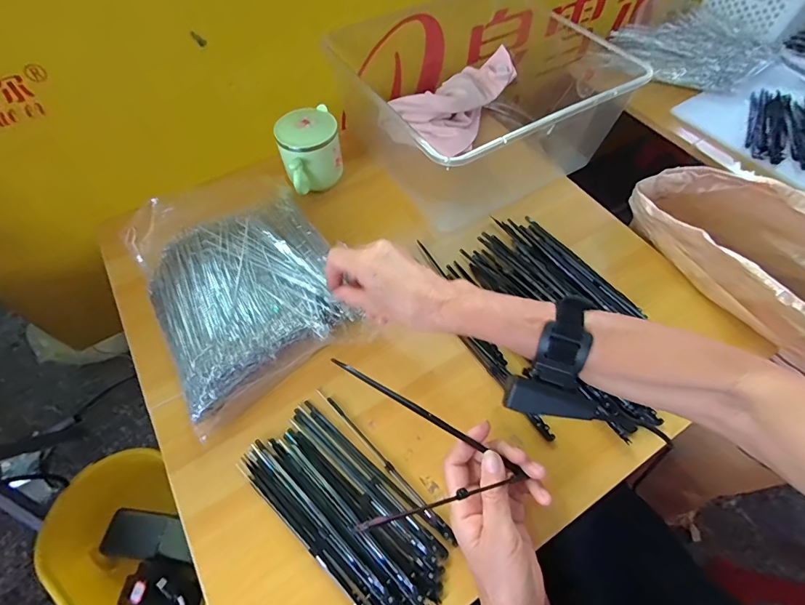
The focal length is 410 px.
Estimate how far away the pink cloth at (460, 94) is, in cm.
62.8
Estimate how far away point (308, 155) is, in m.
0.51
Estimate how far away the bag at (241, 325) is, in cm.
46.1
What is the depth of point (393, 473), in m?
0.38
